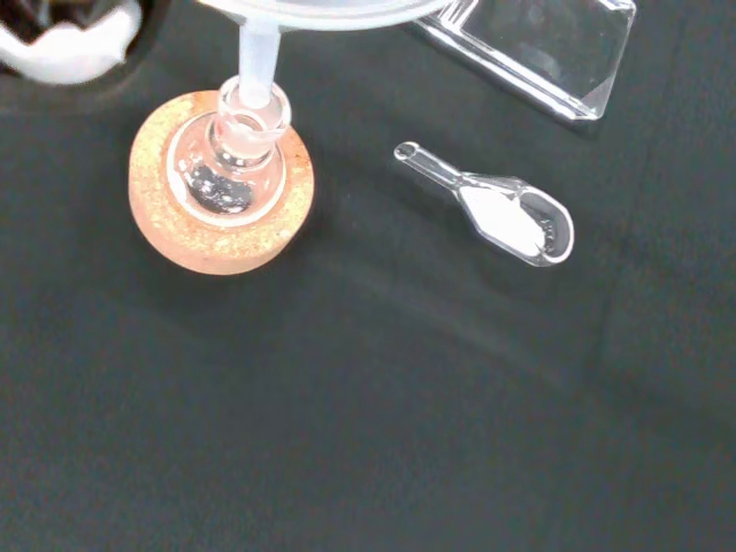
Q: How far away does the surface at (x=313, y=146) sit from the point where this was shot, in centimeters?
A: Roughly 35.8 cm.
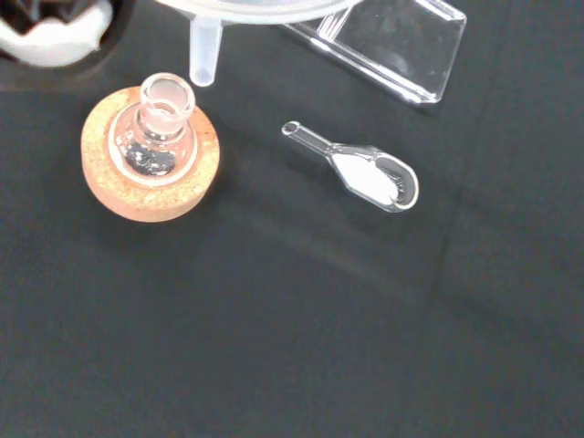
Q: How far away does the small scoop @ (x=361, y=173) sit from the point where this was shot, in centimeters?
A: Roughly 39.6 cm.
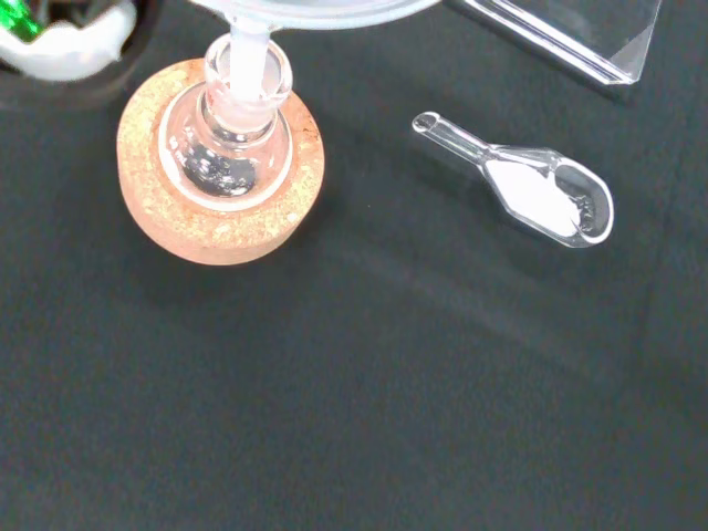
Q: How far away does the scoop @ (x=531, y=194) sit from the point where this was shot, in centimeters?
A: Roughly 32.3 cm.
